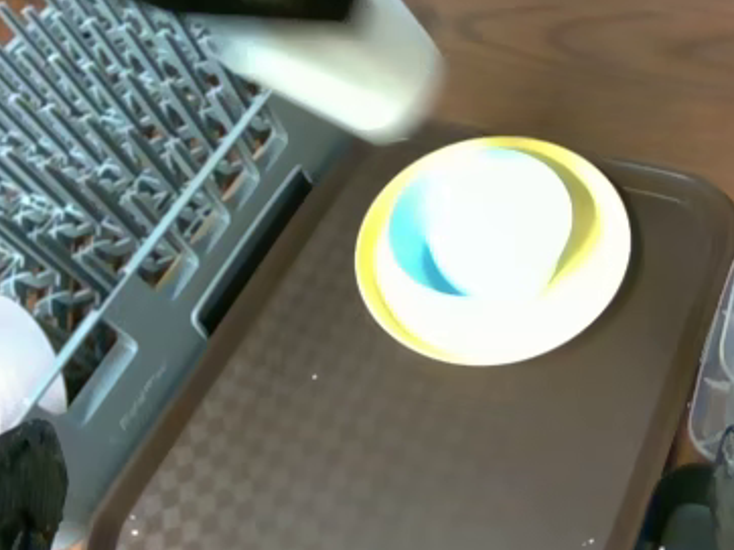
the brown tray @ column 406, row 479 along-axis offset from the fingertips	22.3 centimetres
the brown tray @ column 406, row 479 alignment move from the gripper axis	right 1.5 centimetres / down 21.8 centimetres
